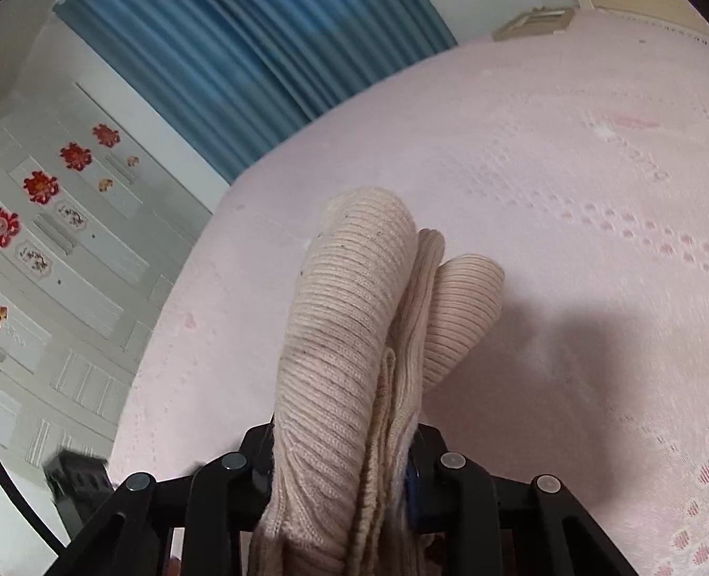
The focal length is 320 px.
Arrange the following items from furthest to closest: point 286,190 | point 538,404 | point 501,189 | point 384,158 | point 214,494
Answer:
point 286,190, point 384,158, point 501,189, point 538,404, point 214,494

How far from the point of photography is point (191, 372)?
55.1 cm

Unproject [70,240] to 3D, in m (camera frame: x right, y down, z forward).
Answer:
(-1.628, -0.328, 1.343)

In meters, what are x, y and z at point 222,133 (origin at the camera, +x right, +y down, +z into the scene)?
(-0.955, -1.162, 2.088)

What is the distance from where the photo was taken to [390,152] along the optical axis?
2.165 feet

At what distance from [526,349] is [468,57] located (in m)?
1.155

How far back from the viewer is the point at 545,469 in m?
0.174

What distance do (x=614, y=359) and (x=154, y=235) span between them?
2.434 meters

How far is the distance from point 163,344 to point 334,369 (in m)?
0.831

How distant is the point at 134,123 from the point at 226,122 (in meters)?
0.821

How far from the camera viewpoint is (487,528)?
0.050 metres

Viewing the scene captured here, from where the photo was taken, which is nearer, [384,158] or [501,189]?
[501,189]

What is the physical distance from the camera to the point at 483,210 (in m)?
0.385

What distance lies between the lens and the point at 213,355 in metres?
0.538

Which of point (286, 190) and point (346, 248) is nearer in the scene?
point (346, 248)

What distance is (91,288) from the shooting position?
55.36 inches

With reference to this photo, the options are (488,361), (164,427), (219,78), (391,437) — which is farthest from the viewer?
(219,78)

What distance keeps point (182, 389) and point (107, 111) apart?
2662 millimetres

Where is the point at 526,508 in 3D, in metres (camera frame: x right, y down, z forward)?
(0.043, 0.053, 0.058)

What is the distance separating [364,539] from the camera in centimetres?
6.5

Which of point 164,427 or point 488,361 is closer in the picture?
point 488,361

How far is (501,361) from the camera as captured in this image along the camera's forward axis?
25.0 cm

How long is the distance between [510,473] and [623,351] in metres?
0.131
